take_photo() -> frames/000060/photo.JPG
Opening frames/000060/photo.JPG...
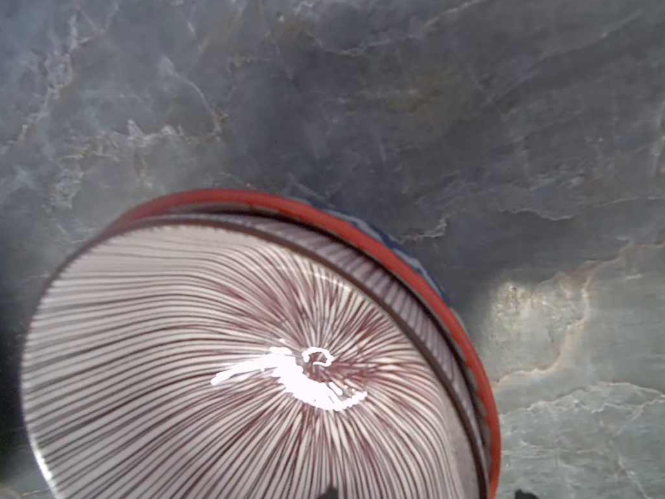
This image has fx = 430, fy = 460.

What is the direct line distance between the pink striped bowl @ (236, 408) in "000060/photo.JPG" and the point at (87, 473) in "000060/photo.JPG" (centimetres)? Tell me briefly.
Roughly 3.8 cm in a straight line.
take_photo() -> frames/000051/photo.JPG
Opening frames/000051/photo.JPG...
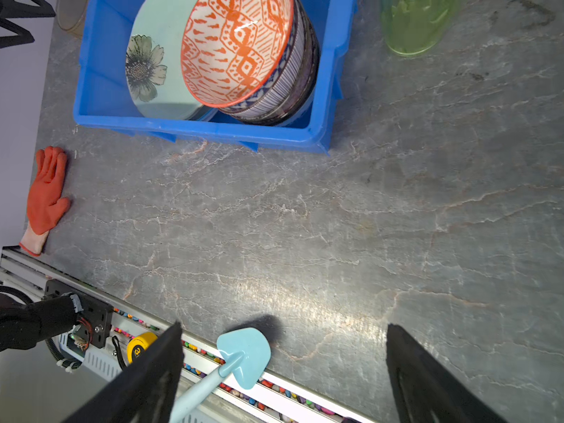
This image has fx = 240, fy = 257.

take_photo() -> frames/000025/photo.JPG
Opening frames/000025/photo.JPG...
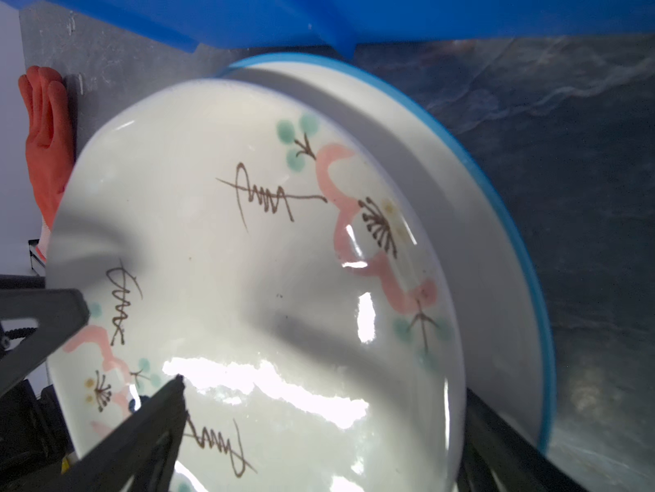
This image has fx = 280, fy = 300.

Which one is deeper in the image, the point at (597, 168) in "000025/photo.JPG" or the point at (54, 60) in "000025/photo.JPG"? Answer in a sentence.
The point at (54, 60) in "000025/photo.JPG" is the farther one.
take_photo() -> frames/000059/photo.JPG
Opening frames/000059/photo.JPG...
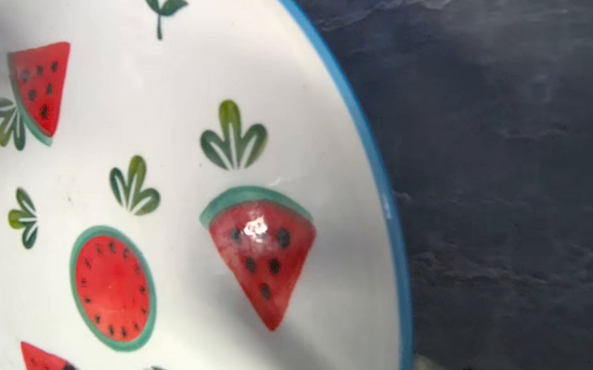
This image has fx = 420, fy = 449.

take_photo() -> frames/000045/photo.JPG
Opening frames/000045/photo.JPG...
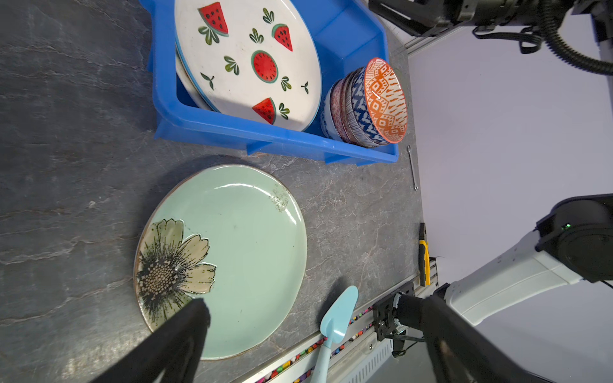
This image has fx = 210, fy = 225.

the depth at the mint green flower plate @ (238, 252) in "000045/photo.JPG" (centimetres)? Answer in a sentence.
It's about 26.3 cm away.
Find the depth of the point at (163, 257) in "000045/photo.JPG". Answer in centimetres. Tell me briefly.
Close to 20.8 cm.
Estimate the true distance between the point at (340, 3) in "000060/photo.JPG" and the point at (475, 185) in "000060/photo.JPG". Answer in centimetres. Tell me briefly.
Best guess: 6.3 cm.
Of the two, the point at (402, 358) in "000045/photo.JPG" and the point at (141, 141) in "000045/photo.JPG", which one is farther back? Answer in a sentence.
The point at (402, 358) in "000045/photo.JPG" is the more distant one.
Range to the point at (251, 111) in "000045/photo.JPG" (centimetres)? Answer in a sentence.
It's 27.1 cm away.
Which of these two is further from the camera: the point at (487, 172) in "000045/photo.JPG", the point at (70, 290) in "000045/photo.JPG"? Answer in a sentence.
That's the point at (487, 172) in "000045/photo.JPG".
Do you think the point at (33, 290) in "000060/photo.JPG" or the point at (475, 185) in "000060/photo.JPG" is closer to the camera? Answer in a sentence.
That's the point at (475, 185) in "000060/photo.JPG".
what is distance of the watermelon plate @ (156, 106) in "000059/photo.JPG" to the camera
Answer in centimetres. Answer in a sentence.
I'd say 12.1 cm.
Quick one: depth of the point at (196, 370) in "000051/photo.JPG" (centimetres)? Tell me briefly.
About 36.5 cm.
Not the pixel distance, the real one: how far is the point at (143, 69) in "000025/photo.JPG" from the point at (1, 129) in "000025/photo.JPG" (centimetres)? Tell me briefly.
~35.8 cm
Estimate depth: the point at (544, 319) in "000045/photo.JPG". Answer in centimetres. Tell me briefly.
57.2 cm from the camera.
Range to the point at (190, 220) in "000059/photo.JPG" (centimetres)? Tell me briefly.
Depth: 12.2 cm.
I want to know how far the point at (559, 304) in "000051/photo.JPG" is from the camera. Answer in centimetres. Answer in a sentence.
That's 21.0 cm.
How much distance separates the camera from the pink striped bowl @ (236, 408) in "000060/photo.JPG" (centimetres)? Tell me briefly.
About 14.3 cm from the camera.
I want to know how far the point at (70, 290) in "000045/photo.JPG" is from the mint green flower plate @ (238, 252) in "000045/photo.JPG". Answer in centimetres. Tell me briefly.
Approximately 13.9 cm.
